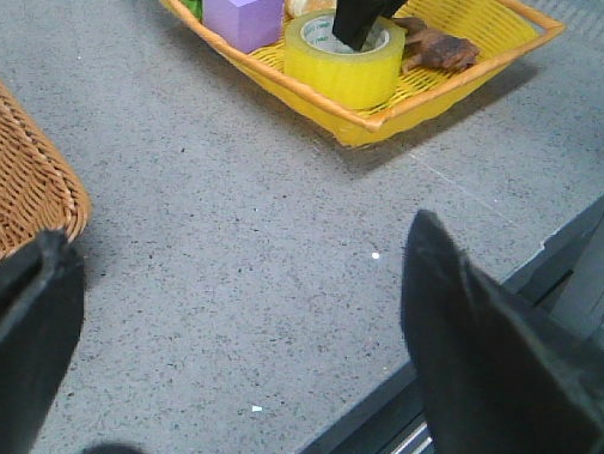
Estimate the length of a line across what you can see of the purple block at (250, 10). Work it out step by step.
True size ≈ 8.1 cm
Opposite edges: (203, 10), (282, 10)
Size in the image = 282 - 203 = 79 px
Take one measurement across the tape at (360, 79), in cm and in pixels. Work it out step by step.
True size ≈ 10.4 cm
Opposite edges: (285, 50), (399, 68)
Size in the image = √((399 - 285)² + (68 - 50)²) = 115 px
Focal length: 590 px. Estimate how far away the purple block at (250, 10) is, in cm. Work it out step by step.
Depth = focal length × true size / size in the image = 590 × 8.1 / 79 = 60.5 cm
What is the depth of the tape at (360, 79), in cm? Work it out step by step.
Depth = focal length × true size / size in the image = 590 × 10.4 / 115 = 53.4 cm
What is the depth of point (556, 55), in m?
0.64
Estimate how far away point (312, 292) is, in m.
0.38
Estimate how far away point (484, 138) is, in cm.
52.0
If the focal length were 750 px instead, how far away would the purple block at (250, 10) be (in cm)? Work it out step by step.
Depth = focal length × true size / size in the image = 750 × 8.1 / 79 = 76.9 cm
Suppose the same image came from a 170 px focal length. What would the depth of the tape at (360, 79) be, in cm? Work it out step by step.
Depth = focal length × true size / size in the image = 170 × 10.4 / 115 = 15.4 cm
